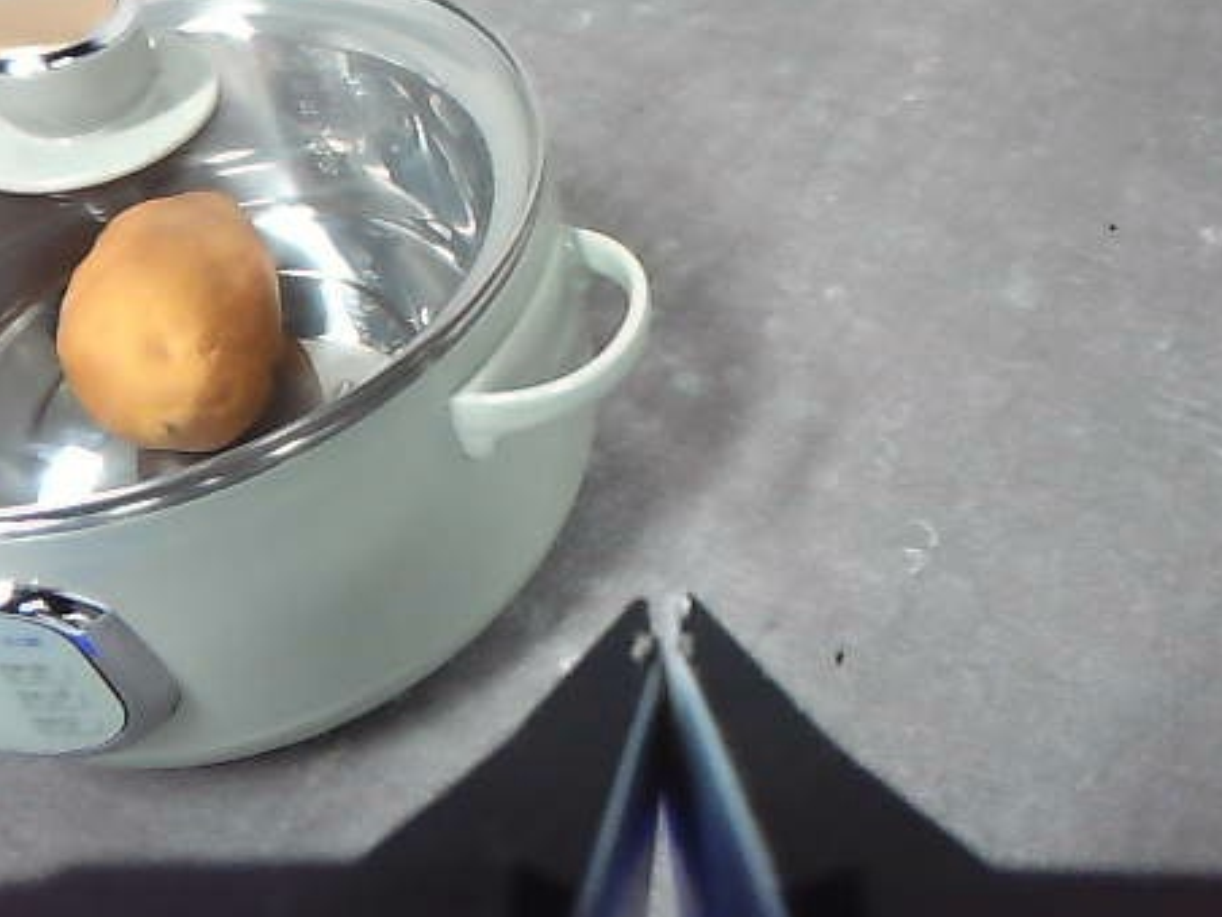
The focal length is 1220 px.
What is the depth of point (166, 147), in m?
0.311
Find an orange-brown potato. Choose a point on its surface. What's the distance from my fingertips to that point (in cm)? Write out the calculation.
Where the fingertips would meet: at (663, 629), depth: about 13.4 cm
Orange-brown potato: at (171, 315), depth: about 36.1 cm
Ahead = object depth - fingertip depth = 36.1 - 13.4 = 22.7 cm
Right of the fingertips: about -14.6 cm
Down from the fingertips: about -4.9 cm
Straight-line distance = sqrt(ahead^2 + right^2 + down^2) = sqrt(22.7^2 + (-14.6)^2 + (-4.9)^2) = 27.4 cm
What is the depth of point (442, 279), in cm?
43.0
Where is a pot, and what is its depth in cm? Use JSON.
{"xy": [14, 580], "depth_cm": 27.8}
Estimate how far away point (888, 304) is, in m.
0.489
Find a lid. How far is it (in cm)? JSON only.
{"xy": [369, 128], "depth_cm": 41.5}
